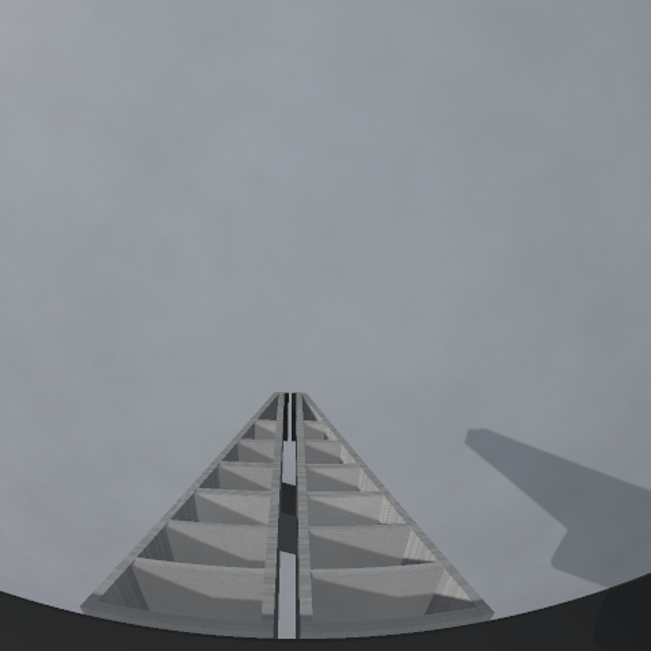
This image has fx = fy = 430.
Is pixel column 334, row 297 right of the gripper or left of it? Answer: right
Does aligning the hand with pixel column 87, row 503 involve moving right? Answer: no
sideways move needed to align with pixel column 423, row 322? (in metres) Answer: 0.059 to the right
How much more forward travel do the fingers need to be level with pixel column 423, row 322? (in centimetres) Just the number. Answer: 5.7
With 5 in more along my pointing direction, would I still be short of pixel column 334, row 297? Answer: no
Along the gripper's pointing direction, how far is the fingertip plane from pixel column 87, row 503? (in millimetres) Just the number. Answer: 70
